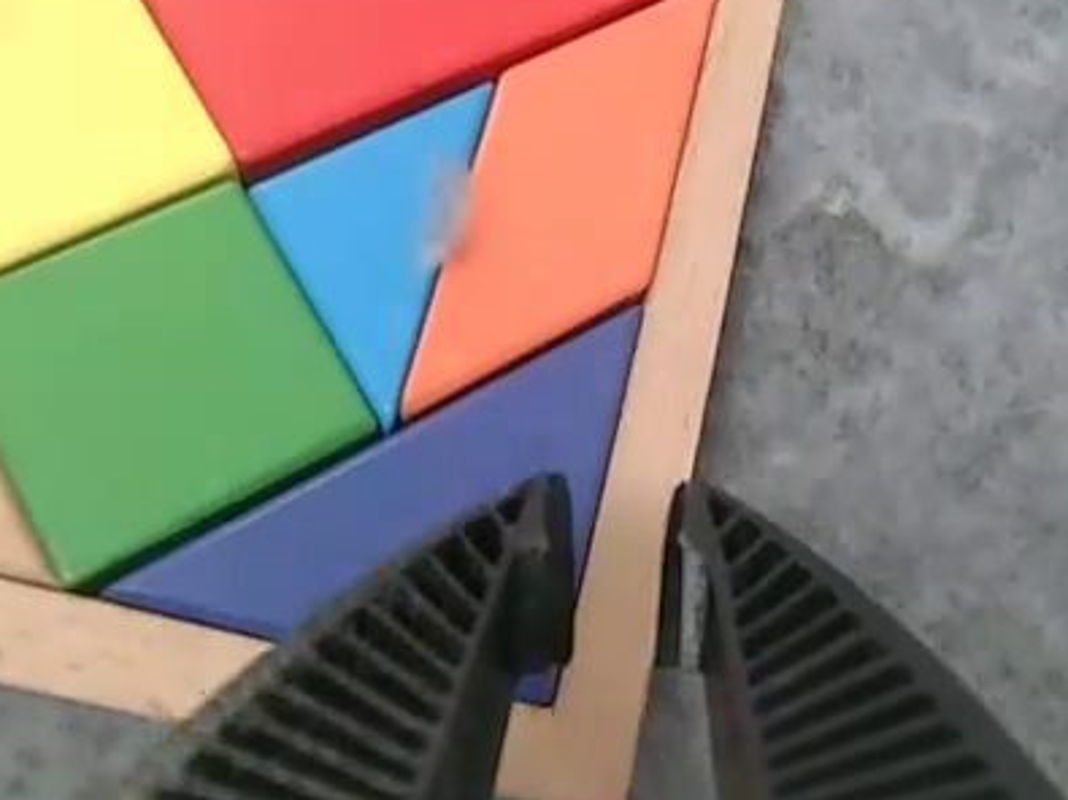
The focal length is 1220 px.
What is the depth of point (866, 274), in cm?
16.7
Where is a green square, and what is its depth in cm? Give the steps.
Pixel: (155, 374)
Endpoints: (84, 241), (223, 510)
Size in the image = sqrt((223 - 84)^2 + (510 - 241)^2) = 303 px
Real size: about 3.5 cm
Distance from the camera = focal length * real size / size in the image = 1220 * 3.5 / 303 = 14.1 cm
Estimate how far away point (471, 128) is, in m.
0.154
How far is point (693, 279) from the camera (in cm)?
15.4
